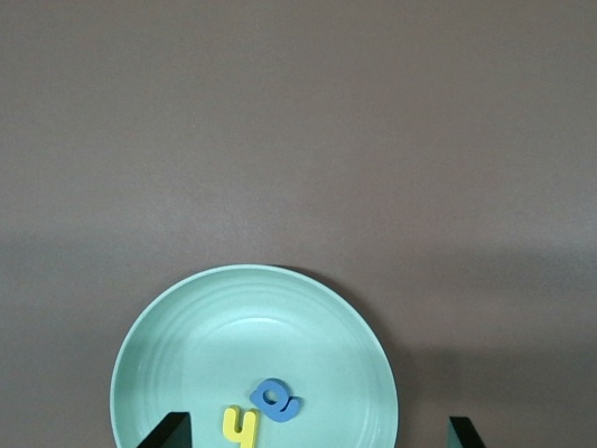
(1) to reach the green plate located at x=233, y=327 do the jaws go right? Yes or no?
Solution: no
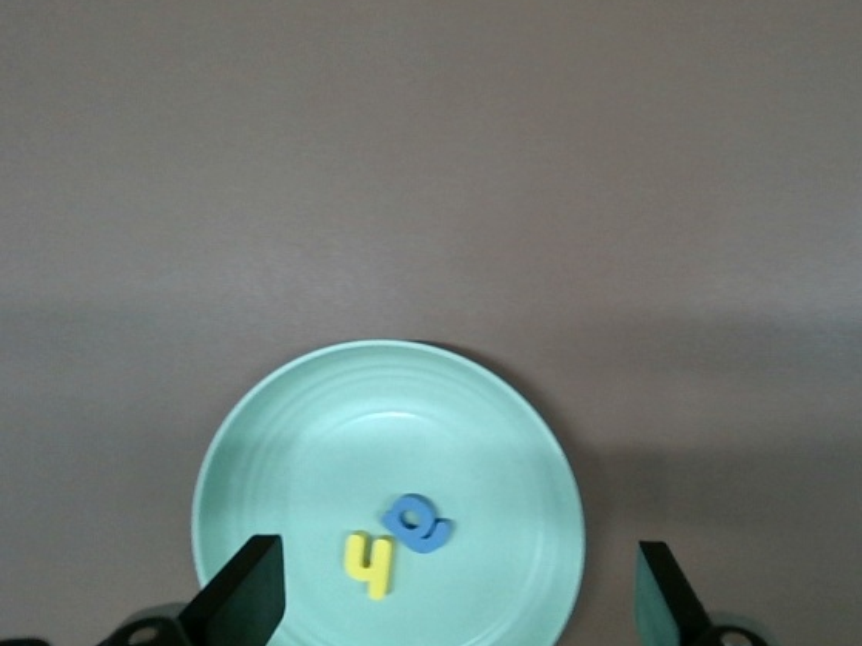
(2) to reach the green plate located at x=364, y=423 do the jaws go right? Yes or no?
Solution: no
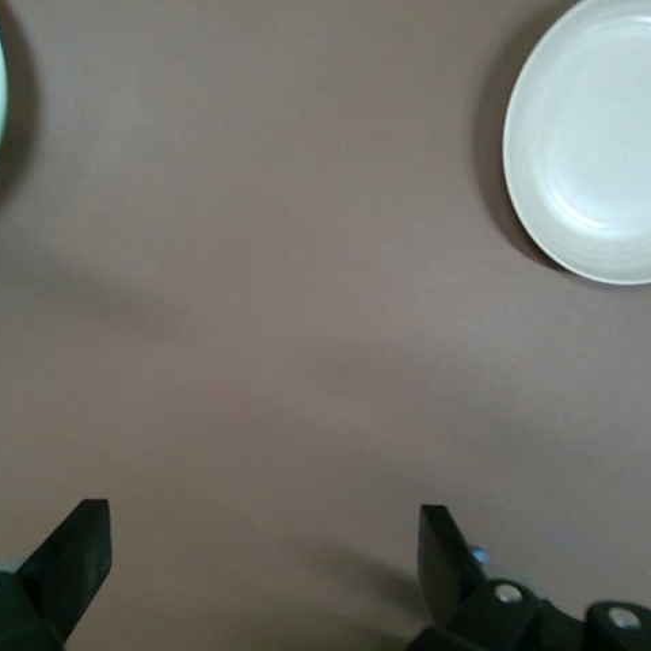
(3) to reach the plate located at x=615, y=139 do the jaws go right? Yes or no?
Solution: yes
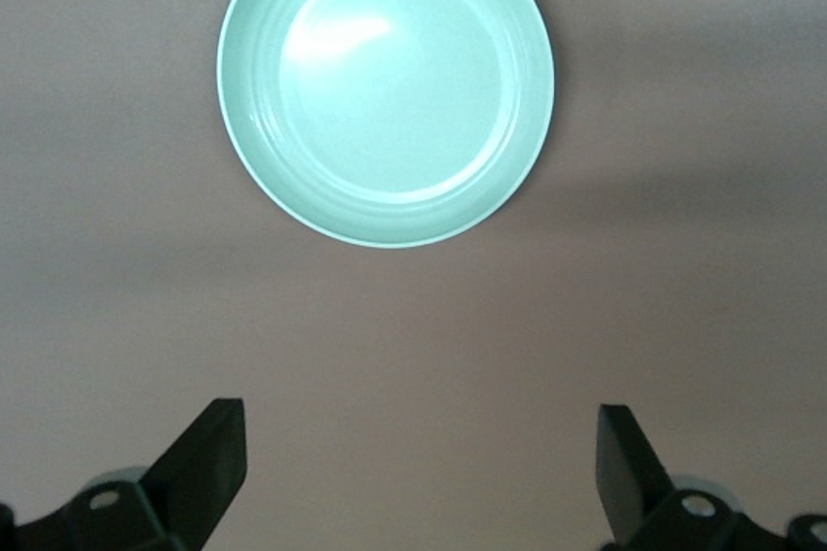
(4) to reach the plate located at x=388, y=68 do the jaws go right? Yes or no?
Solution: no
